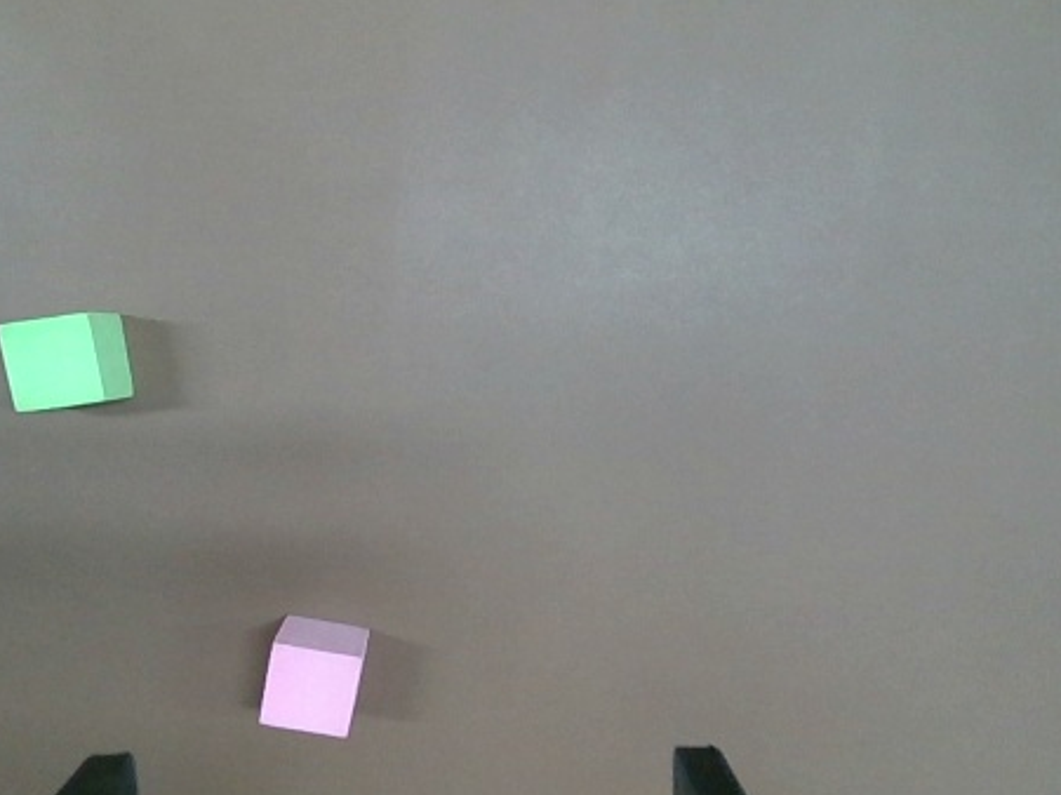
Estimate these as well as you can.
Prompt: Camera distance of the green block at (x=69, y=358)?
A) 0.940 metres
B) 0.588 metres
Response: B) 0.588 metres

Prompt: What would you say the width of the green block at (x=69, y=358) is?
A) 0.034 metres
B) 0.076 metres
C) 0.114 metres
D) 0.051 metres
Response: B) 0.076 metres

